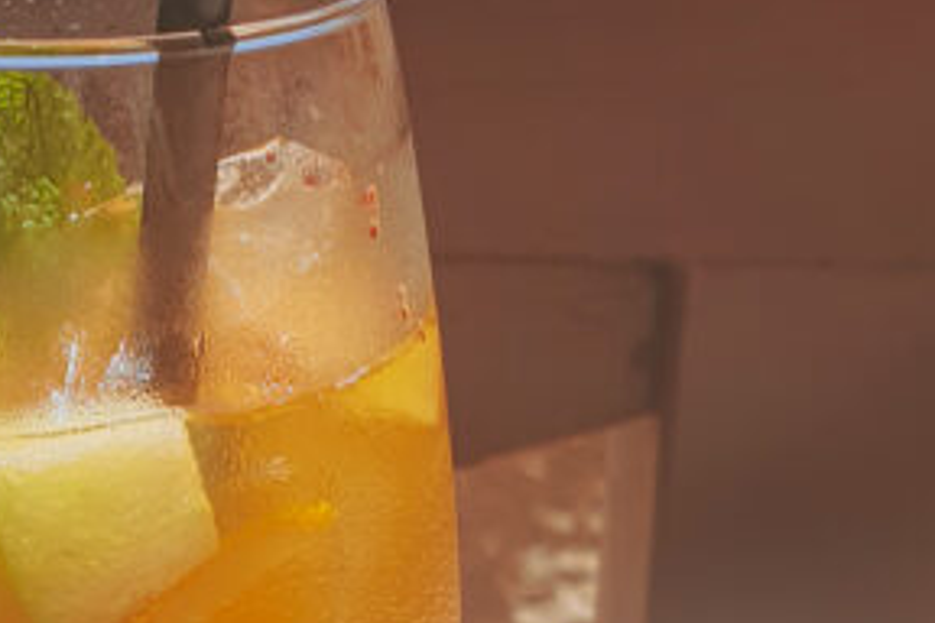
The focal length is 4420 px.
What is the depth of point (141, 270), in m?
0.383
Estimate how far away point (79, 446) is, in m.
0.382
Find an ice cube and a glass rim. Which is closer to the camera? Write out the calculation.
Ice cube: pixel (297, 274), depth: about 40.5 cm
Glass rim: pixel (11, 53), depth: about 36.4 cm
Comparison: 36.4 < 40.5
Closer to the camera: glass rim
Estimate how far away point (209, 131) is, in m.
0.380
